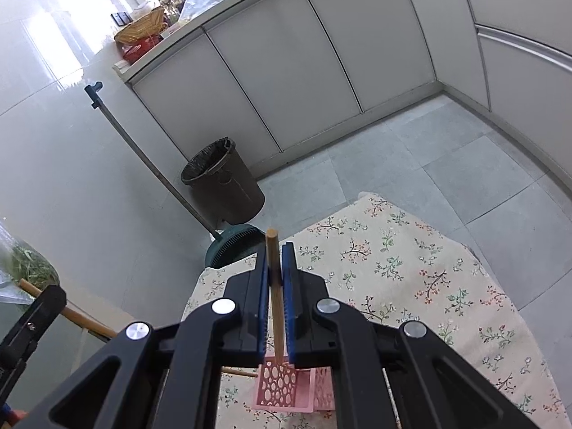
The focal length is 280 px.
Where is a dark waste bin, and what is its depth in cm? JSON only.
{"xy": [219, 178], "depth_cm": 102.3}
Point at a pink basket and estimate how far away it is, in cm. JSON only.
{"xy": [286, 389], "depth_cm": 29.9}
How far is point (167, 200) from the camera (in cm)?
100.4
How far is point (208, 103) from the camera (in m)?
1.116
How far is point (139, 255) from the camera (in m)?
0.754
